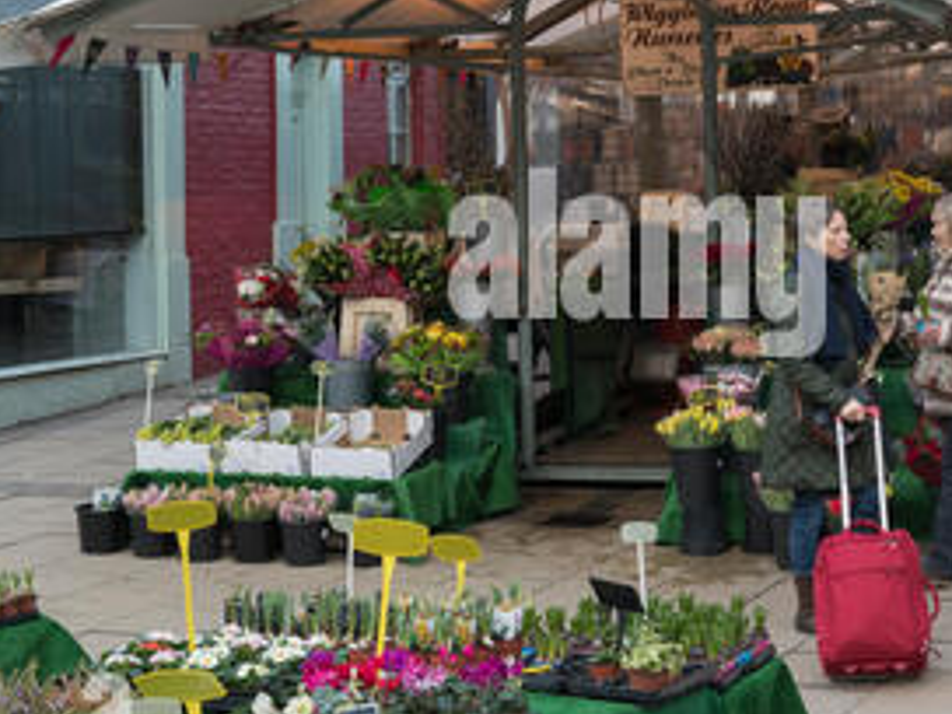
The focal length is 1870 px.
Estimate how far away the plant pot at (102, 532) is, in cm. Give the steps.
Edges: (76, 528), (129, 528)
Actual span ≈ 26.5 cm
Apparent span = 129 - 76 = 53 px
Distance = focal length * actual span / apparent span = 1870 * 26.5 / 53 = 935.0 cm
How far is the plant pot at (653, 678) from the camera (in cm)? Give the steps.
Edges: (623, 677), (677, 678)
Actual span ≈ 13.7 cm
Apparent span = sqrt((677 - 623)^2 + (678 - 677)^2) = 54 px
Distance = focal length * actual span / apparent span = 1870 * 13.7 / 54 = 474.4 cm
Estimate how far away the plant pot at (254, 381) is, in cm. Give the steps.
Edges: (227, 378), (276, 381)
Actual span ≈ 27.0 cm
Apparent span = sqrt((276 - 227)^2 + (381 - 378)^2) = 49 px
Distance = focal length * actual span / apparent span = 1870 * 27.0 / 49 = 1030.4 cm
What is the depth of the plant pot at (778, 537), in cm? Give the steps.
Edges: (780, 512), (780, 569)
Actual span ≈ 26.6 cm
Apparent span = 569 - 512 = 57 px
Distance = focal length * actual span / apparent span = 1870 * 26.6 / 57 = 872.7 cm
